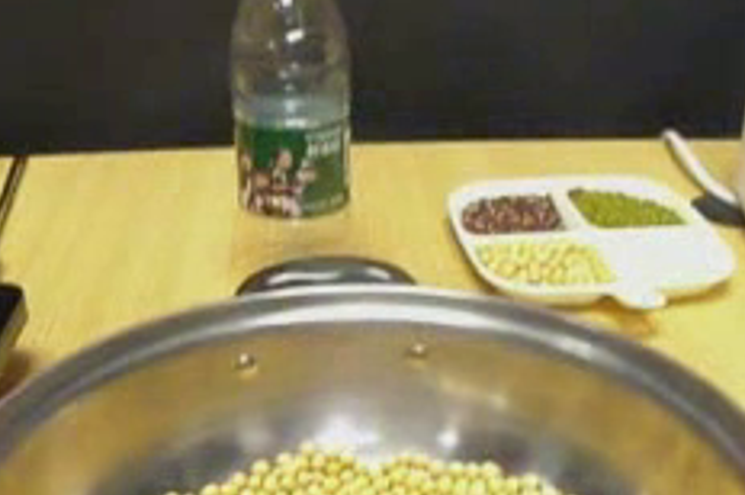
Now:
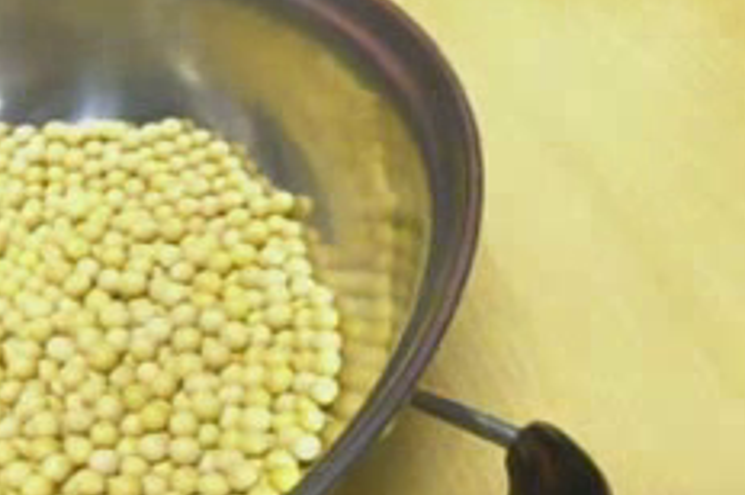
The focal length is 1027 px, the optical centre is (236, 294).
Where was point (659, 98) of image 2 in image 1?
out of view
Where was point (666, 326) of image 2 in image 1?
out of view
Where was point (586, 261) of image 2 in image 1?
out of view
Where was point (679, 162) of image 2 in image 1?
out of view
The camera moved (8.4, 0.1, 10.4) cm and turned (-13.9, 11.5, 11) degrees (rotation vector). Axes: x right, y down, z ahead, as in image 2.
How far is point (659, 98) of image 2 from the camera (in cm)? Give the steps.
In image 1: out of view, so can't triangulate
Estimated depth ≈ 31.1 cm
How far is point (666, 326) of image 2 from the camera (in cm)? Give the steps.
In image 1: out of view, so can't triangulate
Estimated depth ≈ 23.3 cm
